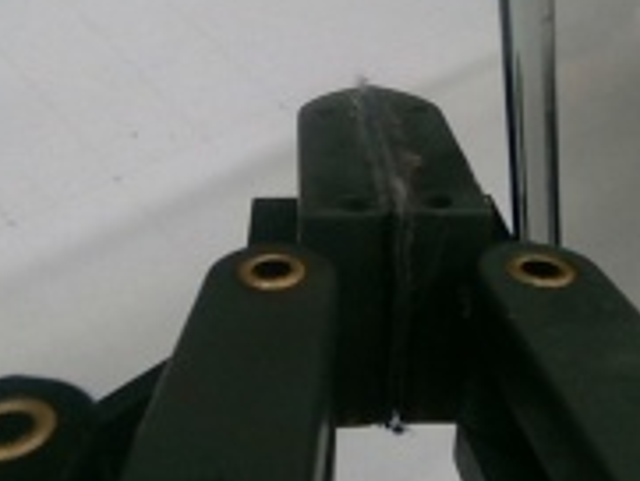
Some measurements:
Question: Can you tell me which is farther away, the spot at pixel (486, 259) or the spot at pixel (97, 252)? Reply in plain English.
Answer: I'd go with the spot at pixel (97, 252).

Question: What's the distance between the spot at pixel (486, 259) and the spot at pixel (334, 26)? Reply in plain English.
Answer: I'd say 214 millimeters.

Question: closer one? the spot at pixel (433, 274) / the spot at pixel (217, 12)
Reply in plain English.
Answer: The spot at pixel (433, 274) is nearer.

